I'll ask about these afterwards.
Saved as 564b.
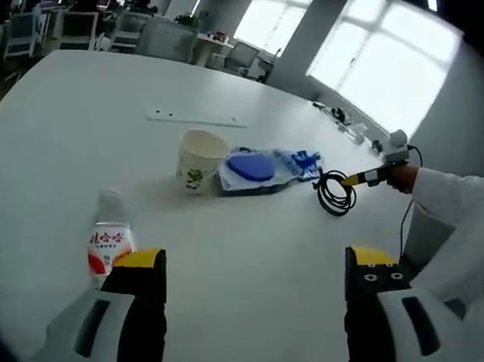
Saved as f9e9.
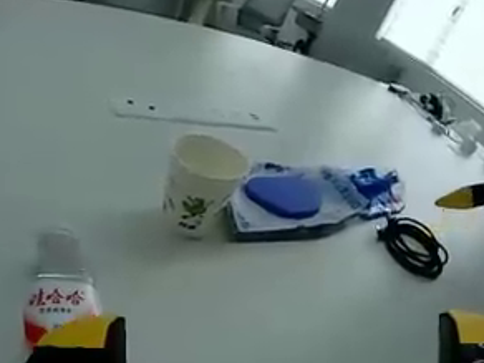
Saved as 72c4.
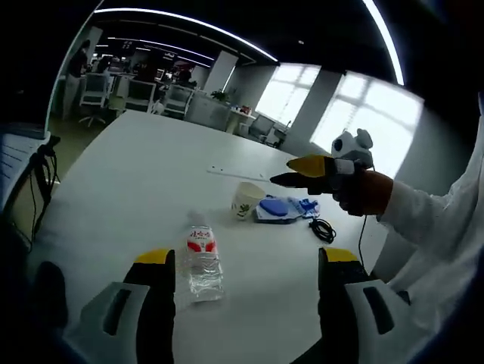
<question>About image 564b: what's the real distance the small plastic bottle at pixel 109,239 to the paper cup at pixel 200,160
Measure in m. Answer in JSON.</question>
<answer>{"answer_m": 0.151}</answer>
